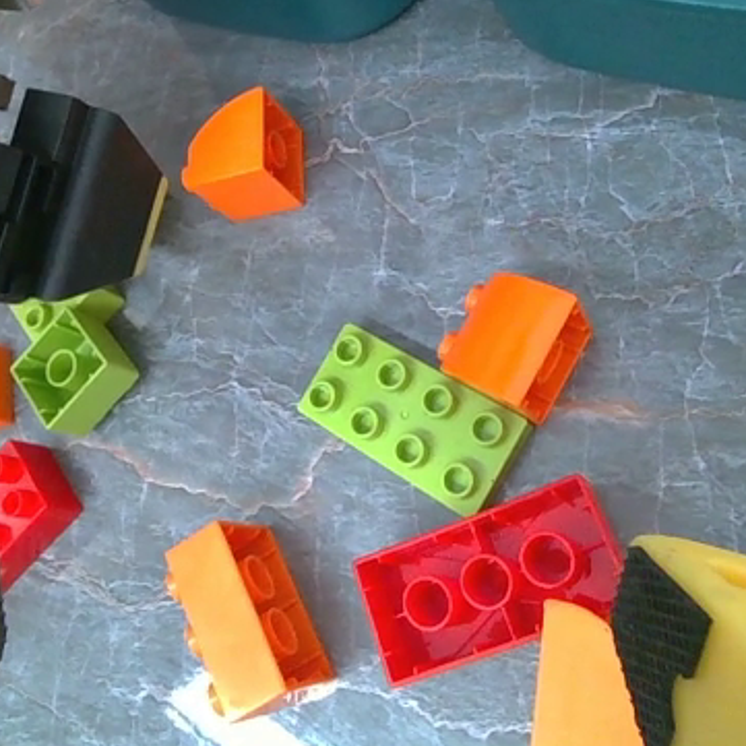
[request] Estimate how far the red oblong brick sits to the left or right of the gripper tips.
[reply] Right: 0.047m
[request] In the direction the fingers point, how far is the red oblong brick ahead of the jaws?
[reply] About 0.079m
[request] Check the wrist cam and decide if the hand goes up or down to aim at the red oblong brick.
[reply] Down
